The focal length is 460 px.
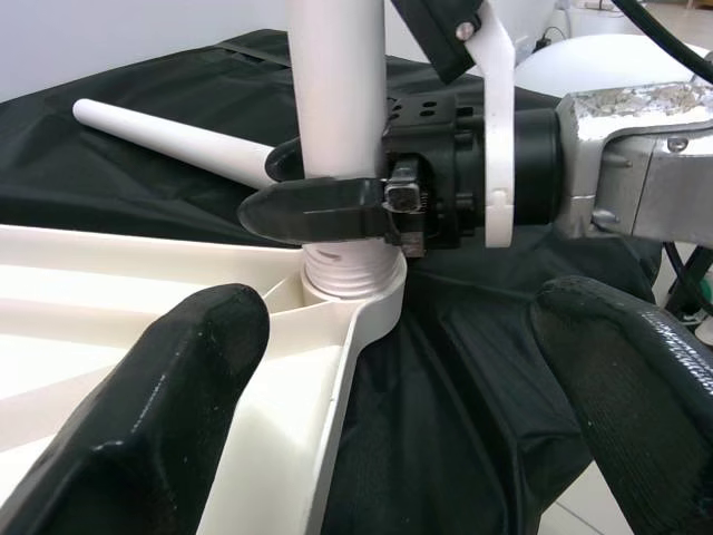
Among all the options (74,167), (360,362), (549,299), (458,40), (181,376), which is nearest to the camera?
(181,376)

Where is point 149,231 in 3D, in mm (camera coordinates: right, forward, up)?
(-113, 236, 20)

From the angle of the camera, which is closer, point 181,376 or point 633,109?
point 181,376

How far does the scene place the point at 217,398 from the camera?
0.242 ft

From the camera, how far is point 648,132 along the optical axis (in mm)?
139

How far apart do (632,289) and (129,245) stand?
0.817ft

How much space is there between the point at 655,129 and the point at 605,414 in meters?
0.106

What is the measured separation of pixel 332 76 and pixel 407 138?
1.29 inches

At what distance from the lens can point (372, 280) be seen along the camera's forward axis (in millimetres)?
177

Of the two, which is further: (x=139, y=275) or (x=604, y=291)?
(x=139, y=275)

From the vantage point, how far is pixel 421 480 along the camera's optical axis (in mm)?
148

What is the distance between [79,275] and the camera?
214mm

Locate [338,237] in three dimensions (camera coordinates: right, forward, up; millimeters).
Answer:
(-8, 157, 11)

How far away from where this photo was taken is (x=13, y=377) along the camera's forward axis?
17.8 cm

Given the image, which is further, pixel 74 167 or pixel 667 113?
pixel 74 167

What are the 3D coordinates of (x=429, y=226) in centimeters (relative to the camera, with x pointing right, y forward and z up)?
(2.5, 16.5, 1.5)

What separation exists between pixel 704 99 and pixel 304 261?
150 millimetres

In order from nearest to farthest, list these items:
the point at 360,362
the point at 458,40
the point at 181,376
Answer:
1. the point at 181,376
2. the point at 458,40
3. the point at 360,362

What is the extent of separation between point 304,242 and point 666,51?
0.476 feet

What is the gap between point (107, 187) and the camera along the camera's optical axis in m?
0.263

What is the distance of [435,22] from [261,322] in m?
0.103

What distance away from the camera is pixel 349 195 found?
15.1 cm

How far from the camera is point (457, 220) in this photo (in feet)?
0.527
